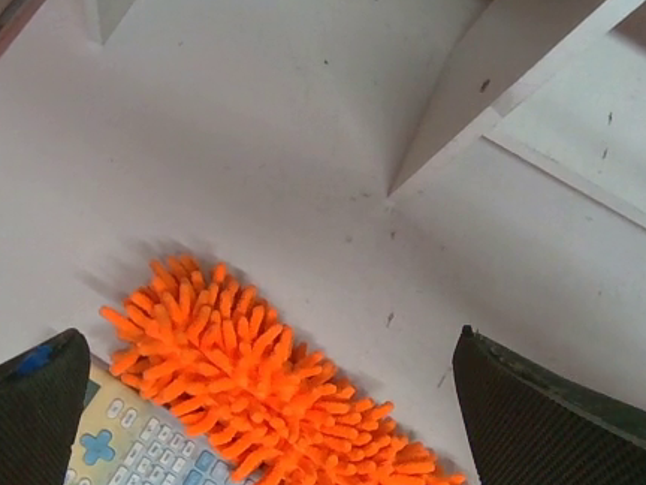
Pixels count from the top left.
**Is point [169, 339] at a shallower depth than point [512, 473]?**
no

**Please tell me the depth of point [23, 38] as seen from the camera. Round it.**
40 cm

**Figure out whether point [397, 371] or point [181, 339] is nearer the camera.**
point [181, 339]

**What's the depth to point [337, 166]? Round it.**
44 cm

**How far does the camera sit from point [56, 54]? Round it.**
41 cm

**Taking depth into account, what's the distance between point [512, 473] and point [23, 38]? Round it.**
42 cm

